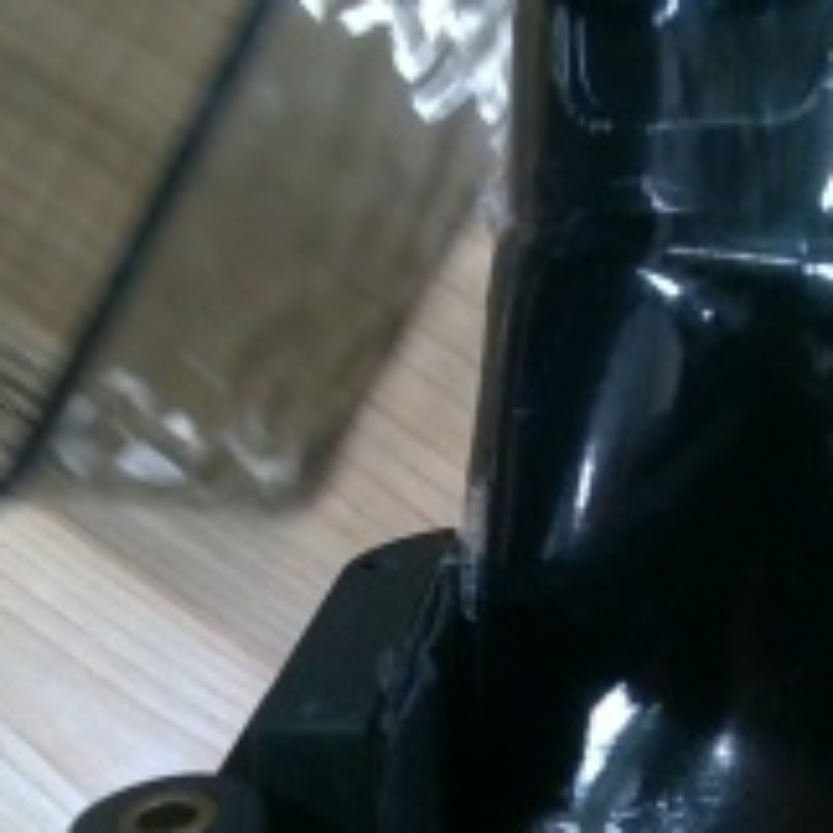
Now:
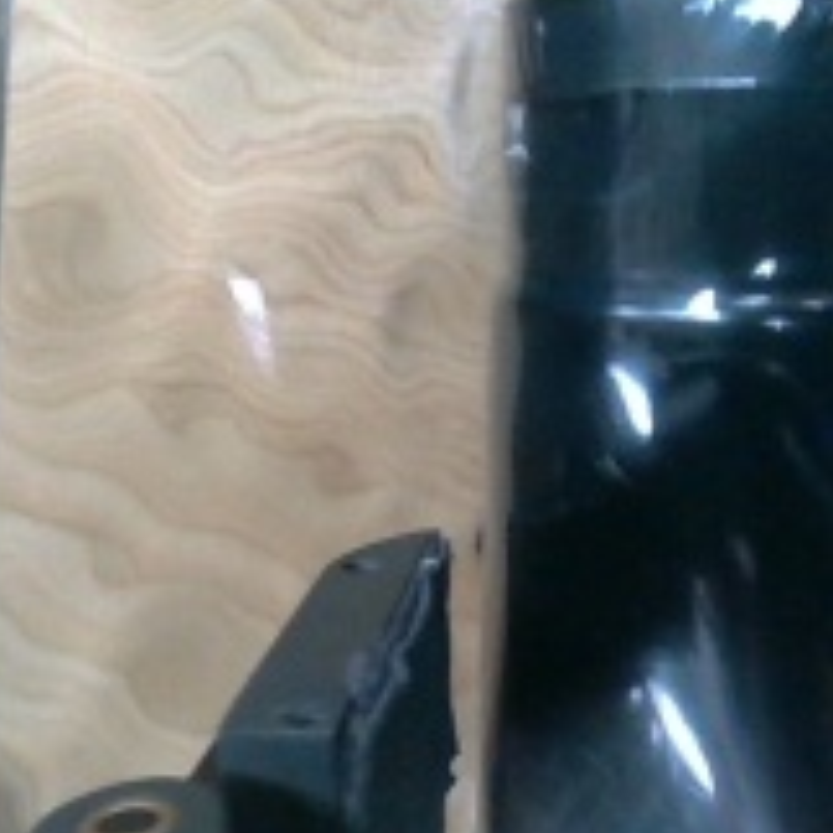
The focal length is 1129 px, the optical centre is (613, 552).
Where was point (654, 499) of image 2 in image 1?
moved
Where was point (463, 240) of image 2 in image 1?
out of view
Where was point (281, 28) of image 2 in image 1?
out of view
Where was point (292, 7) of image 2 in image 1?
out of view
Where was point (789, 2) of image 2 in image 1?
out of view
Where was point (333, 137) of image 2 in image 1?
out of view
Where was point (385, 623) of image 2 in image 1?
on the gripper
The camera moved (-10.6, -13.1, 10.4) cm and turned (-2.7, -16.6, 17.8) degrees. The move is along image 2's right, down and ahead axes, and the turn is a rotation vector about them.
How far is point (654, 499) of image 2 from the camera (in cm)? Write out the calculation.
Same point in image 1: it moved, so can't triangulate
Estimated depth ≈ 7.5 cm
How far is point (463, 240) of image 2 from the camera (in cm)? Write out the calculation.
Same point in image 1: out of view, so can't triangulate
Estimated depth ≈ 13.4 cm
